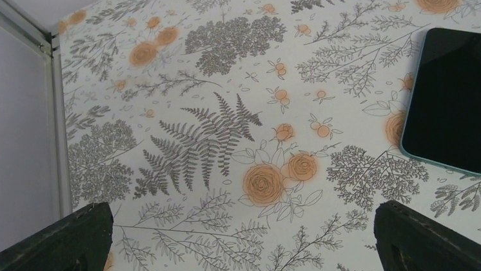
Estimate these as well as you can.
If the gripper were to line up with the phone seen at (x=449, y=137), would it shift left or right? right
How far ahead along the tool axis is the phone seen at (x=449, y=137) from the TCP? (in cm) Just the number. 14.6
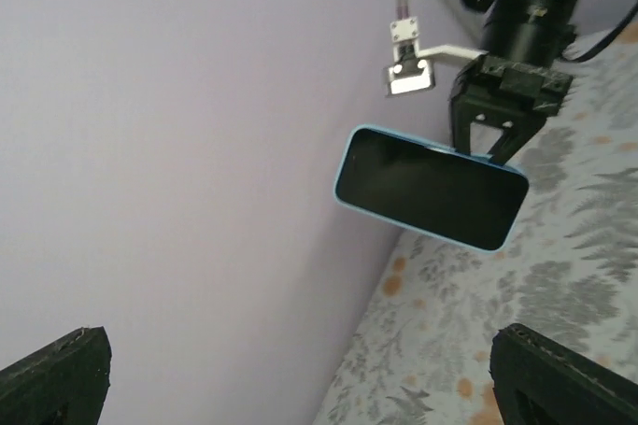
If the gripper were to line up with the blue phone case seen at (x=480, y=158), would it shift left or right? right
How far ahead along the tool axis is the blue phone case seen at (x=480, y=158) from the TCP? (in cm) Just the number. 24.4
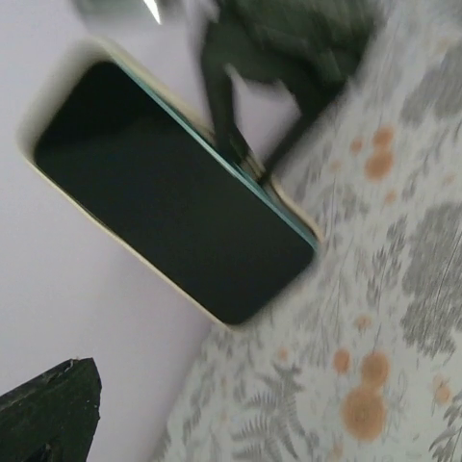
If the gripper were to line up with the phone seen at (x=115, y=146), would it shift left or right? left
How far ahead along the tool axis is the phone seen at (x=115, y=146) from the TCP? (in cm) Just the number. 12.4
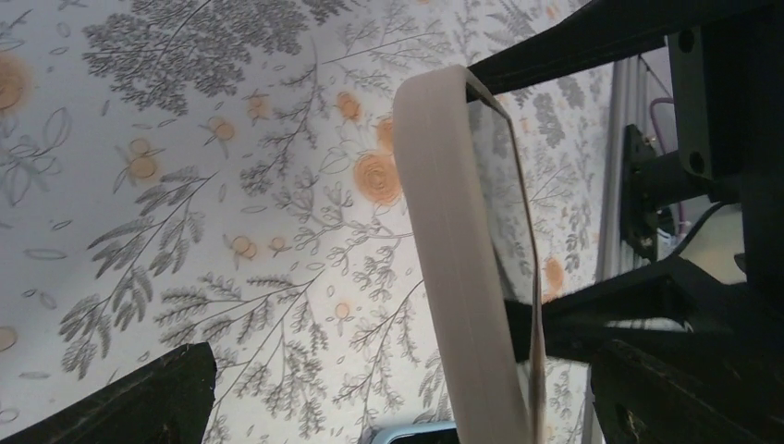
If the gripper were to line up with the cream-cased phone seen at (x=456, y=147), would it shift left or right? right
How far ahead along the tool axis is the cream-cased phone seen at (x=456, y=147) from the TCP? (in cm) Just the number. 0.7
